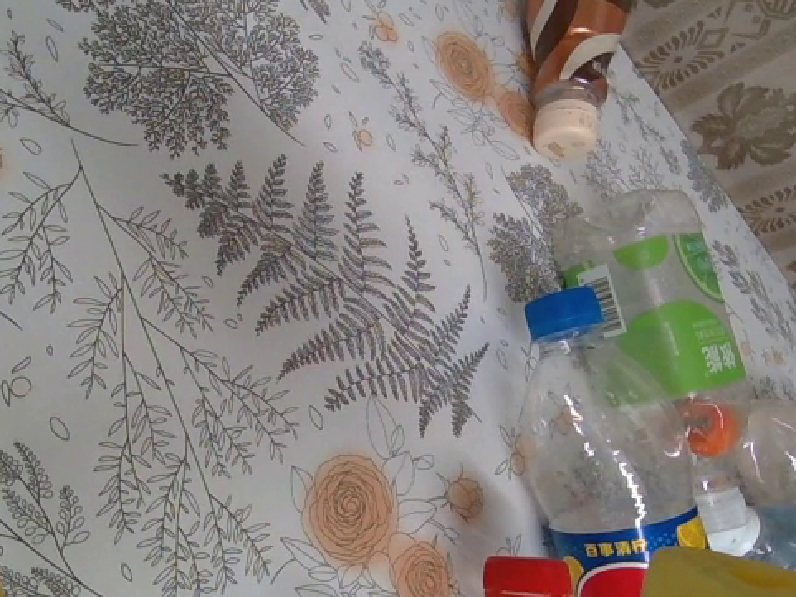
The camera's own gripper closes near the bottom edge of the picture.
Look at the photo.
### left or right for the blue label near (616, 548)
right

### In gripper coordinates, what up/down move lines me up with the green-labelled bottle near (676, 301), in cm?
3.6 cm down

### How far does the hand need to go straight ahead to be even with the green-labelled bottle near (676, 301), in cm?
19.8 cm

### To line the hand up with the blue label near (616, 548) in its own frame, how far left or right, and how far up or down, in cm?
11.4 cm right / 10.2 cm down

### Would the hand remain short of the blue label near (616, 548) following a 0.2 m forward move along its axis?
no

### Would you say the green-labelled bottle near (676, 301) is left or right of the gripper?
right

